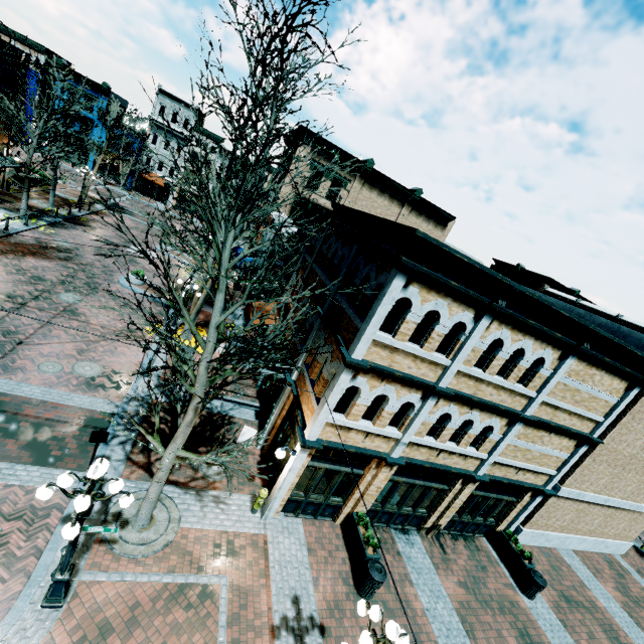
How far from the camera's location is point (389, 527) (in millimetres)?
12234

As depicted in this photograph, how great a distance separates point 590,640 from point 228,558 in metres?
13.7

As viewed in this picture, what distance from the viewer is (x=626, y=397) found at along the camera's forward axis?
11.8m

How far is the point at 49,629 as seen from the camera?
6.21m

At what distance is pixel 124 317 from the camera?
1706 cm

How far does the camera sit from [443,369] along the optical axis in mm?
9430

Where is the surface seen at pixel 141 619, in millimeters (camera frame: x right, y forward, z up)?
(-3876, 6910, -6381)

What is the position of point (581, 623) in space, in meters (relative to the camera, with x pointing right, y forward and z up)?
(9.88, 12.27, -11.49)

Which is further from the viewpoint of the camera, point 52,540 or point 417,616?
point 417,616

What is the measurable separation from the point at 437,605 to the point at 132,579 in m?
9.06

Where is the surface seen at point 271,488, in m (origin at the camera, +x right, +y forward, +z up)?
(-1.76, 11.12, -5.75)

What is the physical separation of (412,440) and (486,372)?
3.13m

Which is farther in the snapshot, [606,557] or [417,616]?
[606,557]

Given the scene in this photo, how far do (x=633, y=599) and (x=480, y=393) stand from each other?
14964 millimetres

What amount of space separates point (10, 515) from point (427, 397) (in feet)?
35.8

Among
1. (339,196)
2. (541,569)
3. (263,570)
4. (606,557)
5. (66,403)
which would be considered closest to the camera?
(263,570)

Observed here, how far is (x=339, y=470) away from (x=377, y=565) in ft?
9.06

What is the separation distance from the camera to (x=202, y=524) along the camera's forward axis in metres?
9.22

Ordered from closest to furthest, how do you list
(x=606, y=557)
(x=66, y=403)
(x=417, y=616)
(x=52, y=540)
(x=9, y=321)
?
(x=52, y=540) < (x=417, y=616) < (x=66, y=403) < (x=9, y=321) < (x=606, y=557)

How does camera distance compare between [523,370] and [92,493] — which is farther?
[523,370]

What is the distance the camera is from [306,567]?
31.1ft

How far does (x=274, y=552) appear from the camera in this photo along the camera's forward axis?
9.41 m

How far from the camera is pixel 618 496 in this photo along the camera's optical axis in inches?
600
